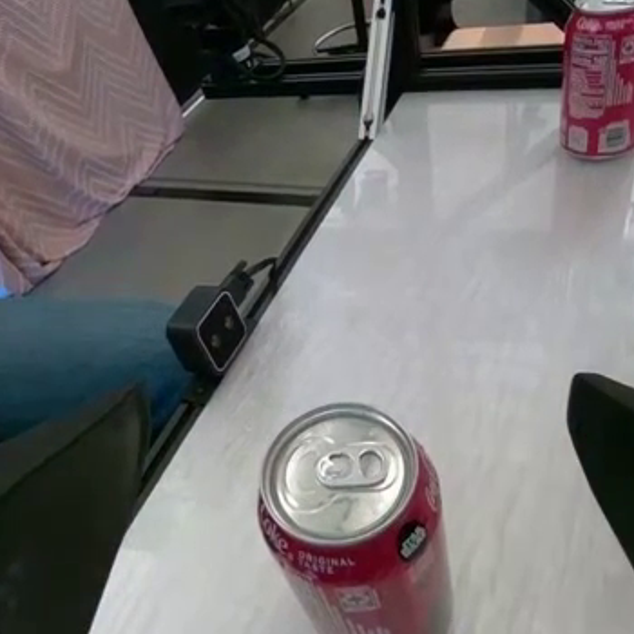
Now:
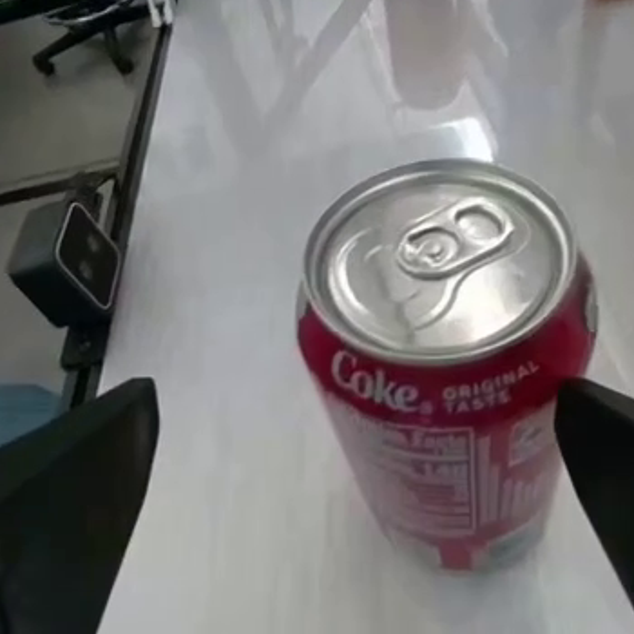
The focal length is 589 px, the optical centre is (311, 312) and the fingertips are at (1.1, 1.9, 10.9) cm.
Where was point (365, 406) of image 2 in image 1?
[270, 544]
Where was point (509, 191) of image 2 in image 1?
[403, 450]
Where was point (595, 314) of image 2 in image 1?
[417, 547]
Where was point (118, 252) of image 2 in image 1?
[247, 328]
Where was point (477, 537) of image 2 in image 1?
out of view
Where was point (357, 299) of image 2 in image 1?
[289, 483]
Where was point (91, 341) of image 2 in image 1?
[204, 389]
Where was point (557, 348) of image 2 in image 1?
[367, 557]
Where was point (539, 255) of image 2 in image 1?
[392, 499]
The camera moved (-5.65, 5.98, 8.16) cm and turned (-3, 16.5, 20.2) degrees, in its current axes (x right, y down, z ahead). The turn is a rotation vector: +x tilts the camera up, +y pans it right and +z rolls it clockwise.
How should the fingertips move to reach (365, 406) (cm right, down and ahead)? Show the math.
Match in image 1: (270, 544)
Lens distortion: small
Corrected for the turn = (270, 544) rotated by (3, -16.5, -20.2) degrees = (180, 548)
Shift in x = 180 - 365 = -185 px
Pixels from centre = 180 - 311 = -131 px
Depth = (focal length × move right - pixels from centre × move ahead) / shift = (589 × (-5.65) - (-131) × 8.16) / (-185) = (-3327.85 - (-1068.96)) / (-185) = -2258.89 / (-185) = 12.2 cm
Right of the camera = (x - centre x) × depth / focal length = (365 - 311) × 12.2 / 589 = 1.1 cm
Down from the camera = (y - centre y) × depth / focal length = (406 - 312) × 12.2 / 589 = 1.9 cm
From the fingertips = (right, down, depth) - fingertips = (1.1, 1.9, 12.2) - (1.1, 1.9, 10.9) = (0.0, 0.0, 1.3) cm
Between the fingers? maybe
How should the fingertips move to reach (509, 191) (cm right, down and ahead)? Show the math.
Match in image 1: (403, 450)
Lens distortion: small
Corrected for the turn = (403, 450) rotated by (3, -16.5, -20.2) degrees = (271, 407)
Shift in x = 271 - 509 = -238 px
Pixels from centre = 271 - 311 = -40 px
Depth = (focal length × move right - pixels from centre × move ahead) / shift = (589 × (-5.65) - (-40) × 8.16) / (-238) = (-3327.85 - (-326.4)) / (-238) = -3001.45 / (-238) = 12.6 cm
Right of the camera = (x - centre x) × depth / focal length = (509 - 311) × 12.6 / 589 = 4.2 cm
Down from the camera = (y - centre y) × depth / focal length = (191 - 312) × 12.6 / 589 = -2.6 cm
From the fingertips = (right, down, depth) - fingertips = (4.2, -2.6, 12.6) - (1.1, 1.9, 10.9) = (3.1, -4.5, 1.7) cm
Between the fingers? no
